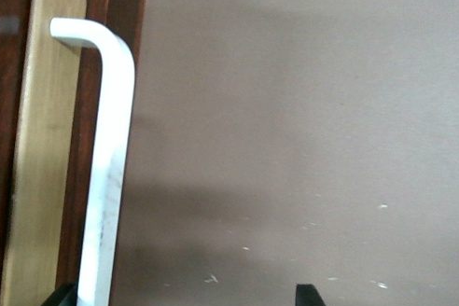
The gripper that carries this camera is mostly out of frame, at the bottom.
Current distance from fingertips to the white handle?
123 mm.

